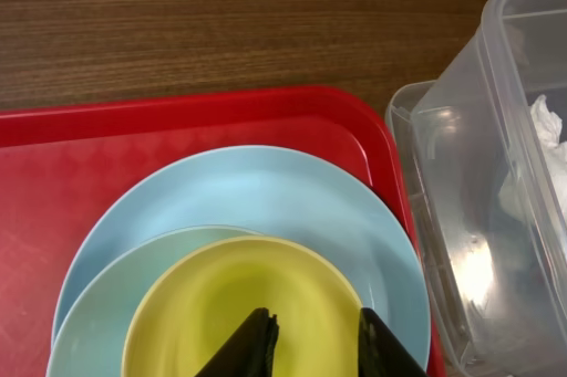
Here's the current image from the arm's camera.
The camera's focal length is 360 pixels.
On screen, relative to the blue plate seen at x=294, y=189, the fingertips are lower.
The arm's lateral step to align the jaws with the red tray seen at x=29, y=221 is 150 mm left.
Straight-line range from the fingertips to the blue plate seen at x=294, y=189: 120 mm.
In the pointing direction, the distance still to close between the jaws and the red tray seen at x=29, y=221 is 91 mm.
